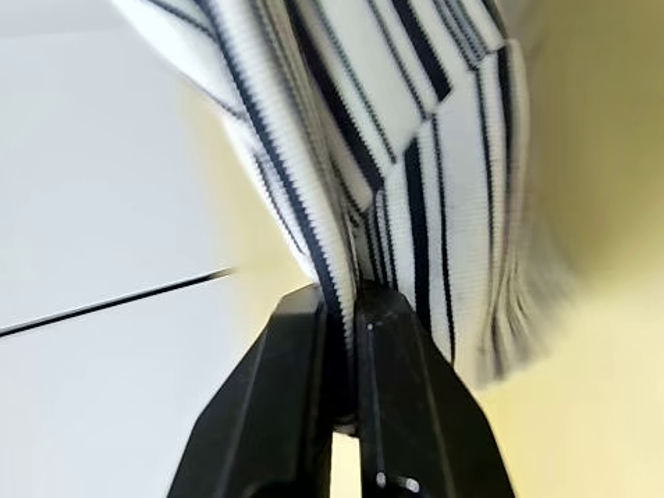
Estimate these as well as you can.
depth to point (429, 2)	0.086 m
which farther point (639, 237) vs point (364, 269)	Point (639, 237)
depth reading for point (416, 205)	0.088 m
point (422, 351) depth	0.065 m
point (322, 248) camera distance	0.077 m
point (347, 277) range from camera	0.078 m
